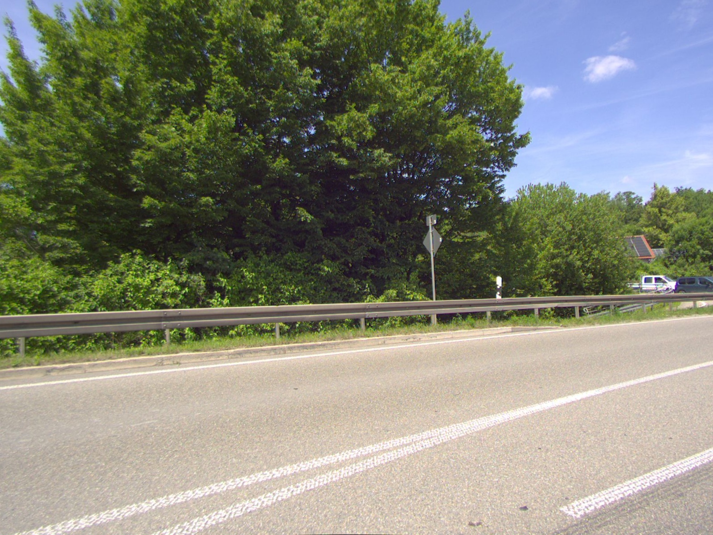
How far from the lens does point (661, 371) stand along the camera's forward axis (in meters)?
6.60

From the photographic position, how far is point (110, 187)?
1092 cm

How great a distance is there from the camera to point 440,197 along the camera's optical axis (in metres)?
13.6

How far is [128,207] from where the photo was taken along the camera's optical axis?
972 centimetres

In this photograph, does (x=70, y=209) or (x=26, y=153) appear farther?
(x=26, y=153)

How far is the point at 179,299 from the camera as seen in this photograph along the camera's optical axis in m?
9.91

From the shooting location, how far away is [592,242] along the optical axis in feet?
91.2

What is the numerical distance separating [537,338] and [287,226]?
6.87 m

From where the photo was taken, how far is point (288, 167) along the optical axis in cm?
1138

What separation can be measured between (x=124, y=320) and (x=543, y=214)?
81.8ft

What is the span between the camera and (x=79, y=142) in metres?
9.04

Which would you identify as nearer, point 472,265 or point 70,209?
point 70,209

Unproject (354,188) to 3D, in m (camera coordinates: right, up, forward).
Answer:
(-0.07, 2.32, 13.44)

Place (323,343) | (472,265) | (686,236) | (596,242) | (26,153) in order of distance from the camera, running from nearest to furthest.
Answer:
(323,343)
(26,153)
(472,265)
(596,242)
(686,236)

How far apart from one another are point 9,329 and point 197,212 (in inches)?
184

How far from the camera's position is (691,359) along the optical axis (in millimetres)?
7561

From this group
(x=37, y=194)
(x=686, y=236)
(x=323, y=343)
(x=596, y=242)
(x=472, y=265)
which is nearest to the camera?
(x=323, y=343)

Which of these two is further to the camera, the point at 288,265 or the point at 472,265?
the point at 472,265

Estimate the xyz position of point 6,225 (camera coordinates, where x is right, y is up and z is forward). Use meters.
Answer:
(-7.50, 0.86, 9.34)

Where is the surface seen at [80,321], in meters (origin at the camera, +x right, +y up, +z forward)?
(-4.10, -0.77, 6.48)

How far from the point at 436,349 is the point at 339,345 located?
1.79 meters

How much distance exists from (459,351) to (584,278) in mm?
22333

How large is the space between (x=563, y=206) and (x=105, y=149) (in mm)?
23941
